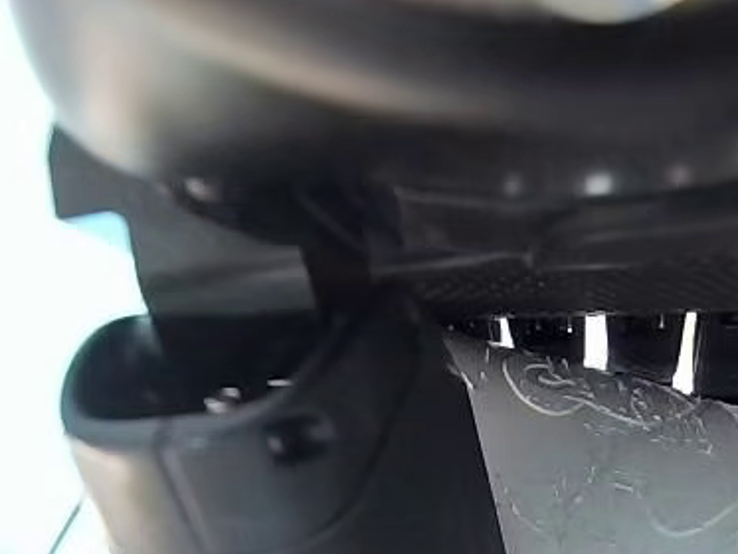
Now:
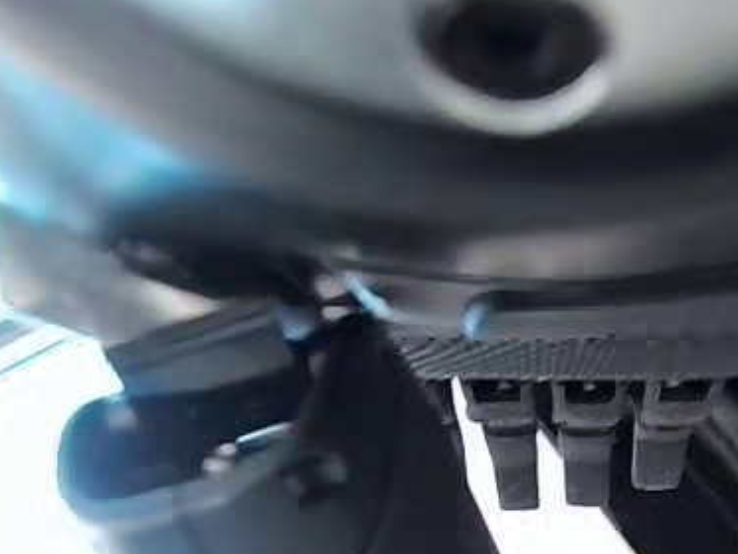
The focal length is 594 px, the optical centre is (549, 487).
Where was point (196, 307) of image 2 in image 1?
moved
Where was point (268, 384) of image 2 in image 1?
on the gripper
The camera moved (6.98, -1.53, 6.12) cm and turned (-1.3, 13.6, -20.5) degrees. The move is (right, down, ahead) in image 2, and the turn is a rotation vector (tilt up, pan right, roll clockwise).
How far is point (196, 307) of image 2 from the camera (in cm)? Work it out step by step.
Same point in image 1: it moved, so can't triangulate
Estimated depth ≈ 5.0 cm
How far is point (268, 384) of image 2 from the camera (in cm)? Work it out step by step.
Same point in image 1: it moves with the camera, so can't triangulate
Estimated depth ≈ 5.4 cm
